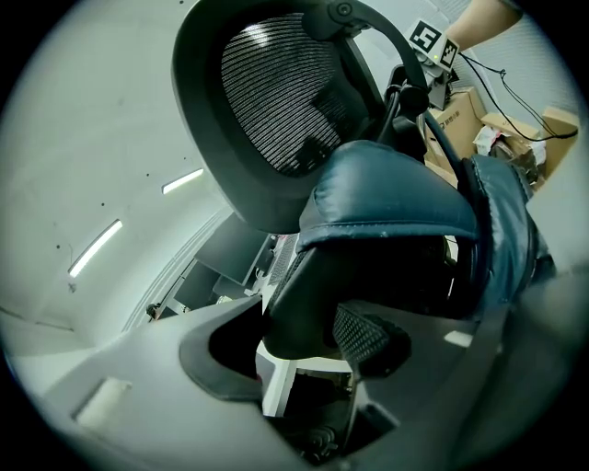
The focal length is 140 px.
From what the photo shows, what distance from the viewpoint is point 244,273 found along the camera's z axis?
0.685 metres

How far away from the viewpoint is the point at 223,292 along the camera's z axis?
2.400 feet

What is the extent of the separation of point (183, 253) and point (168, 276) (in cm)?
63.4

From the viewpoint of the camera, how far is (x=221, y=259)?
0.663 metres

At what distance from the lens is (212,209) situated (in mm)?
3651

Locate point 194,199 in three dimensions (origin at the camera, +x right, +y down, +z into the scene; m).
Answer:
(-2.821, -0.955, 3.310)

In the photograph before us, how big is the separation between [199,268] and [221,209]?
352.4cm

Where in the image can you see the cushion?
(397,198)

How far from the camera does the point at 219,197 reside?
393.7cm

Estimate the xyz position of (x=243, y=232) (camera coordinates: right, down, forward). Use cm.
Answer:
(-33.0, -0.7, 84.1)

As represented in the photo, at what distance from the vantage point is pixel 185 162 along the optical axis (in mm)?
2532

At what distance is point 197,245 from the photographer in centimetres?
303.1

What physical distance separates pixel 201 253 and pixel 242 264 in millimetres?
224

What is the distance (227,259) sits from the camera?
0.681 metres

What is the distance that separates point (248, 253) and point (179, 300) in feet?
1.960
